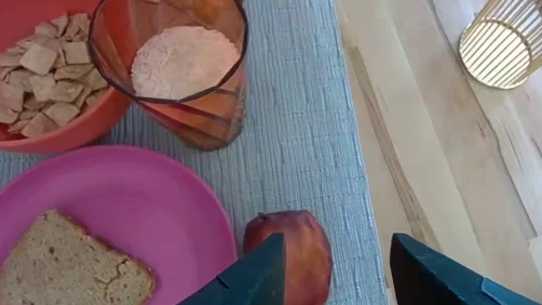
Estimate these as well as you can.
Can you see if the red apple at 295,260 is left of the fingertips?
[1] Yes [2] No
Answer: [1]
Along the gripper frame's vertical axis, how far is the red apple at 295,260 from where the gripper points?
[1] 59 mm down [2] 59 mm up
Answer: [1]
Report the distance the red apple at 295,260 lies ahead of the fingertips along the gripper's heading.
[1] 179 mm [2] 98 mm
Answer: [2]
